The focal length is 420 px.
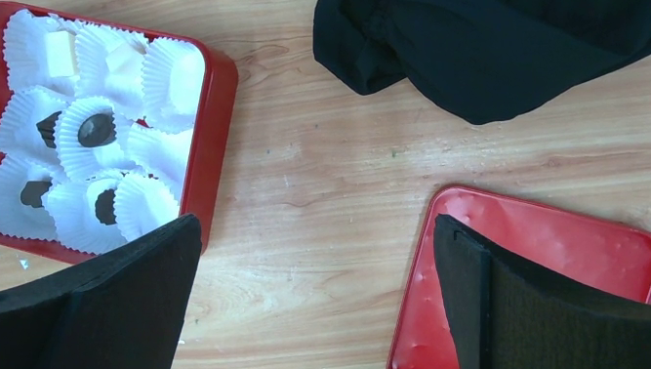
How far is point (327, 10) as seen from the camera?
1.031 ft

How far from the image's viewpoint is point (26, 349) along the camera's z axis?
0.07 metres

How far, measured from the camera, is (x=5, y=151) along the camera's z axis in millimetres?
349

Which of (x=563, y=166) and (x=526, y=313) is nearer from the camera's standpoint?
(x=526, y=313)

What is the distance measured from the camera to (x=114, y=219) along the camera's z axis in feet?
1.16

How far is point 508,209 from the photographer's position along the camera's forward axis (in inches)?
12.99

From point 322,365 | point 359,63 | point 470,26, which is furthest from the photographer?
point 322,365

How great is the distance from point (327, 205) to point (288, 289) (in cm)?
8.1

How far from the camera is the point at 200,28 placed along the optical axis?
1.135 ft

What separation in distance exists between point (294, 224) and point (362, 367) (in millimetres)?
137

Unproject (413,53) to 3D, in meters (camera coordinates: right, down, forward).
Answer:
(0.057, -0.085, 0.267)

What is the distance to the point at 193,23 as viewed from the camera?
0.35 metres

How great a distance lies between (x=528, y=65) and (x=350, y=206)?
6.61 inches

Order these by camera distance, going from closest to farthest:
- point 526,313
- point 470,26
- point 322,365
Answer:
1. point 526,313
2. point 470,26
3. point 322,365

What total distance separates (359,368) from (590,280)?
202mm

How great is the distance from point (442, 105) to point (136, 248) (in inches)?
9.40

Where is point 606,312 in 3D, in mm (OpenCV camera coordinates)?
(42, 19, 62)

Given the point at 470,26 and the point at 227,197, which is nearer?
the point at 470,26

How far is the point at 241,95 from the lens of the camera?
34.8 centimetres

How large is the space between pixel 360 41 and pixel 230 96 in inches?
4.41

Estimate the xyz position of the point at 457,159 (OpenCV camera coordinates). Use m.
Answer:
(0.105, -0.020, 0.332)

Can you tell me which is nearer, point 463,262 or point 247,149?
point 463,262

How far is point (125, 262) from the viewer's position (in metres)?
0.10
